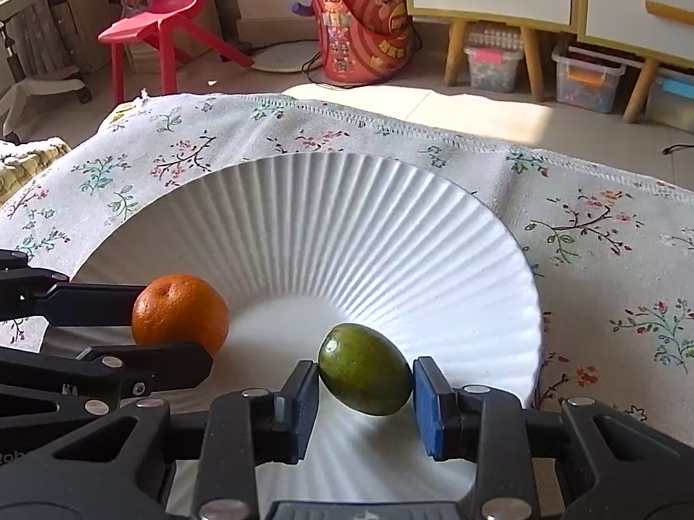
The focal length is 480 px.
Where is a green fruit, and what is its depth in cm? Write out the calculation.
Pixel: (362, 367)
Edge pixels: (343, 403), (386, 339)
Span in the image = √((386 − 343)² + (403 − 339)²) = 77 px
Actual span ≈ 2.3 cm
Depth = focal length × actual span / span in the image = 480 × 2.3 / 77 = 14.3 cm
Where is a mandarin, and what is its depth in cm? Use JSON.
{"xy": [176, 309], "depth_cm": 17.3}
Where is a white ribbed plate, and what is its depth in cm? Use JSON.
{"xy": [305, 242], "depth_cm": 23.7}
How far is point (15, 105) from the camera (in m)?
1.343
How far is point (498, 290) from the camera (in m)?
0.179
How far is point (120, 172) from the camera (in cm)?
33.4
